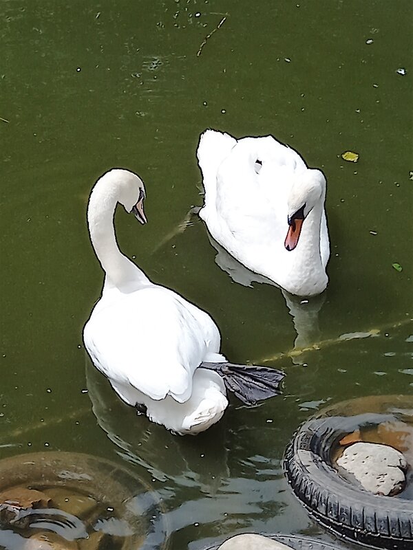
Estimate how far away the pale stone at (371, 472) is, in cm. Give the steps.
Endpoints: (336, 464), (407, 464)
Physical span ≈ 30.5 cm
Apparent span = 407 − 336 = 71 px
Focal length ≈ 900 px
Depth = focal length × physical span / apparent span = 900 × 30.5 / 71 = 386.6 cm
